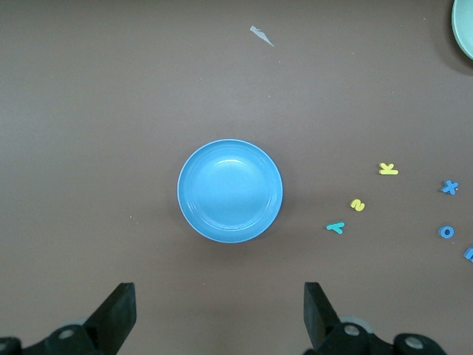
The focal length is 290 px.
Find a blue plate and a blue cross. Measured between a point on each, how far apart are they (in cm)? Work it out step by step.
Blue plate: pixel (229, 184), depth ≈ 55.5 cm
Blue cross: pixel (451, 185), depth ≈ 54.8 cm
Offset across the image ≈ 42.8 cm
Depth offset = 55.5 - 54.8 = 0.7 cm
Straight-line distance = √(offset across the image² + depth offset²) = √(42.8² + 0.7²) = 42.8 cm
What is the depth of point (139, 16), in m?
0.526
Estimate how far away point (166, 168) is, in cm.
56.1
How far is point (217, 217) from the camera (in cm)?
56.2
